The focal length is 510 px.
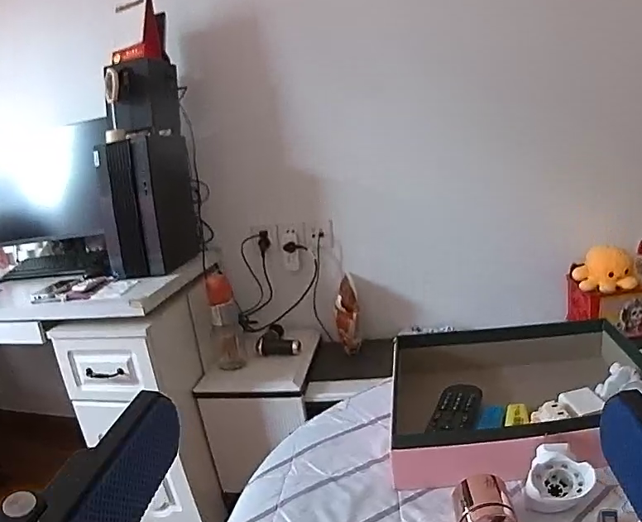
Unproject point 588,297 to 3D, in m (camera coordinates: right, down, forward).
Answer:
(0.738, 0.106, 1.276)

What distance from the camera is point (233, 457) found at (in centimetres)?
133.4

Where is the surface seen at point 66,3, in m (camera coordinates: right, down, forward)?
(-0.954, -0.909, 1.516)

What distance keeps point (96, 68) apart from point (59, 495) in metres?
1.787

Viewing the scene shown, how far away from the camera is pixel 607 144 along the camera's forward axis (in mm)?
1373

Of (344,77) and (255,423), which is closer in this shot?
(255,423)

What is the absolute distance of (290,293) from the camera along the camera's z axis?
1584 millimetres

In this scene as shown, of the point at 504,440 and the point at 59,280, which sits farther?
the point at 59,280

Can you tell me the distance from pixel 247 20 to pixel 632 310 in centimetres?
144.8

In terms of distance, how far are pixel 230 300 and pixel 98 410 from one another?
461 mm

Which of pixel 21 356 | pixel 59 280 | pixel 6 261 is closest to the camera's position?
pixel 59 280

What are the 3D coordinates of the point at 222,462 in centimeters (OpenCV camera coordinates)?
(-28.7, 56.5, 134.5)

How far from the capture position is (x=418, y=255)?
1523 millimetres

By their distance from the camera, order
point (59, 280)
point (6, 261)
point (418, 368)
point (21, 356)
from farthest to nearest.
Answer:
1. point (21, 356)
2. point (6, 261)
3. point (59, 280)
4. point (418, 368)

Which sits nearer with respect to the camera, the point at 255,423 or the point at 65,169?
the point at 255,423

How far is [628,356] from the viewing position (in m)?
0.498

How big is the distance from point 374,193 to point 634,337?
89.1cm

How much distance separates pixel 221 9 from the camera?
145.4cm

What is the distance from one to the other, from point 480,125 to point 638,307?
71.6 cm

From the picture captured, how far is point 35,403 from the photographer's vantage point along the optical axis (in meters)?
1.896

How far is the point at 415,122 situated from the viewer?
1446mm

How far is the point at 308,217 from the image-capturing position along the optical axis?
1.546m

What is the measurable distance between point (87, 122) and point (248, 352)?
2.832 ft
